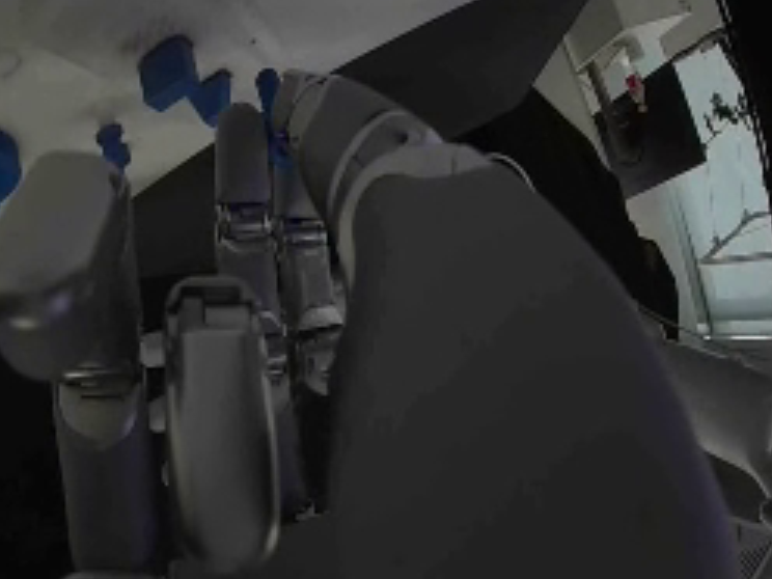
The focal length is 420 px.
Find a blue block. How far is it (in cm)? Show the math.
Position in the image: (166, 76)
Edge pixels: (162, 41), (173, 99)
Size in pixels = sqrt((173 - 162)**2 + (99 - 41)**2) = 59 px
Real size ~ 2.0 cm
Depth = focal length * real size / size in pixels = 420 * 2.0 / 59 = 14.2 cm
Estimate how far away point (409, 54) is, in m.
0.282
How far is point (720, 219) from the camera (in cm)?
284.6
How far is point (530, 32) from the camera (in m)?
0.344
